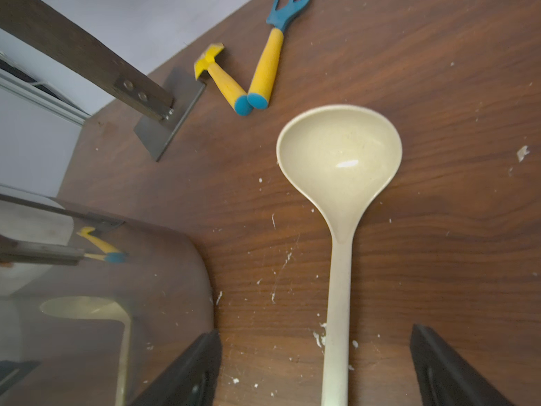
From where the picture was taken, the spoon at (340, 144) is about 183 millimeters away.
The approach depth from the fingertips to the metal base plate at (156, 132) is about 362 millimeters.
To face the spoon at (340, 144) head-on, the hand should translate 26 millimeters right and 49 millimeters up.
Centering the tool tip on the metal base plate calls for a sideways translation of 266 millimeters left.
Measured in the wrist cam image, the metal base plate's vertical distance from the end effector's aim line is 17 millimeters up.
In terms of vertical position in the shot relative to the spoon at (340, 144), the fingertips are further down.
